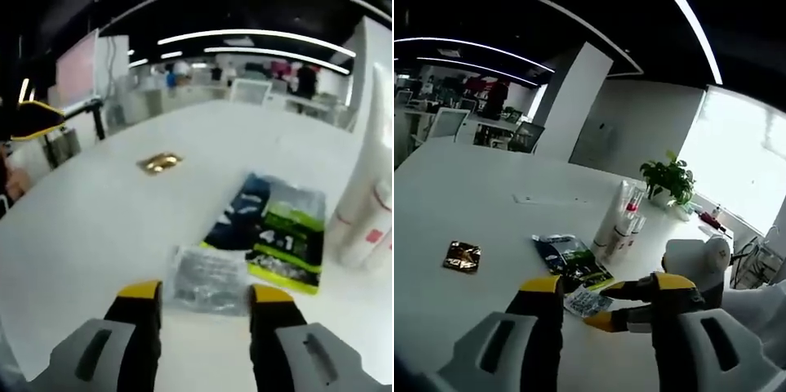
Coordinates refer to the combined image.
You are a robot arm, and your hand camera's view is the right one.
need distance the point at [715, 100] to the point at [555, 128]
Use cm. Write numbers in words.
Answer: Two hundred seventy-four centimetres.
The point at [555, 128] farther than the point at [499, 238] by? Use cm. Write numbers in words.
Answer: Two hundred forty-four centimetres.
The point at [572, 291] is how far from the camera? Use cm. Write numbers in words.
Answer: Twenty-six centimetres.
From where this photo was taken, how far away is the point at [584, 105]? Use cm. Write numbers in words.
Answer: Two hundred seventy-eight centimetres.
In this picture, how far from the camera is the point at [609, 164]? Use cm. Write numbers in words.
Answer: Three hundred twenty-eight centimetres.
Can you estimate how far the point at [667, 126] is from the point at [572, 291]? Use cm. Write numbers in words.
Answer: Two hundred eighty-eight centimetres.
What's the spatial distance between the point at [609, 164] and the point at [499, 238]? Use cm. Write numbers in words.
Answer: Three hundred eleven centimetres.
What depth would a depth sensor at the camera report for the point at [667, 126]? Use cm. Write numbers in words.
Answer: Two hundred forty-seven centimetres.
